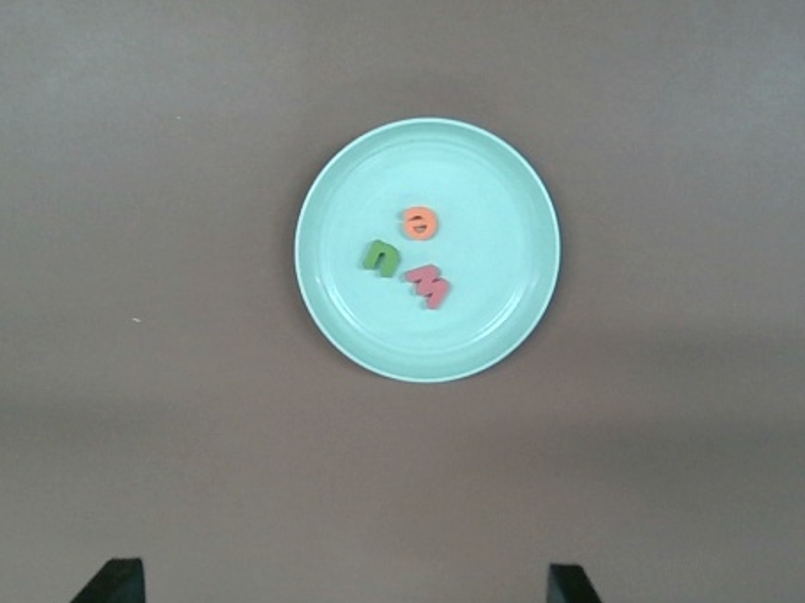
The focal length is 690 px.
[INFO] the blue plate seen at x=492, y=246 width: 19.8cm
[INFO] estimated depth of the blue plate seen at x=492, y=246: 53.0cm
